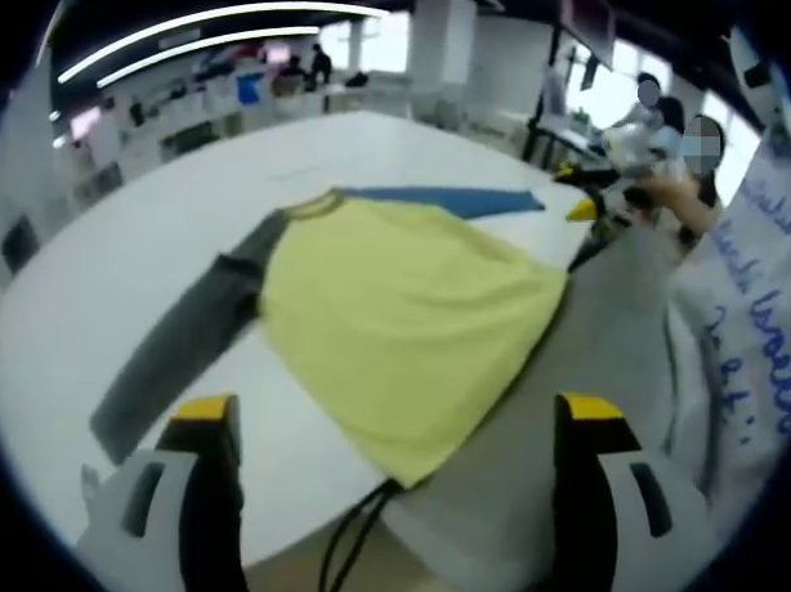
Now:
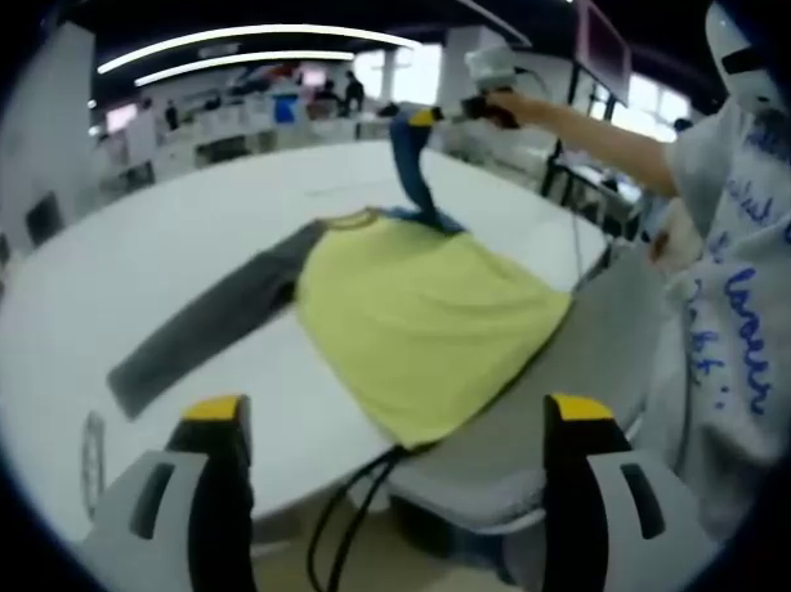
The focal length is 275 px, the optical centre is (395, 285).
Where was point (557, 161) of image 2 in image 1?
[538, 124]
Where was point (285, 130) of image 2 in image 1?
[251, 111]
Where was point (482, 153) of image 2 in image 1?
[457, 119]
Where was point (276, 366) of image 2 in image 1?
[248, 394]
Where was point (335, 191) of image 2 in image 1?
[301, 172]
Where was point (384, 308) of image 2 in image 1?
[360, 311]
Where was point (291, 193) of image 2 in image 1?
[254, 181]
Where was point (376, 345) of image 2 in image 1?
[355, 359]
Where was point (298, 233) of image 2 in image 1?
[259, 228]
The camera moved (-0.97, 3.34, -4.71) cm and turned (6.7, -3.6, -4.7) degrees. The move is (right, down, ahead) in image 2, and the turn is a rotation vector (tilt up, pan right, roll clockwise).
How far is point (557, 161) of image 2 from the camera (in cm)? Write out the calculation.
Match in image 1: (538, 124)
Lens distortion: too large to triangulate
Estimated depth ≈ 85.9 cm
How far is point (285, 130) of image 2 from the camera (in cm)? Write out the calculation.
Match in image 1: (251, 111)
Lens distortion: too large to triangulate
Estimated depth ≈ 197.3 cm
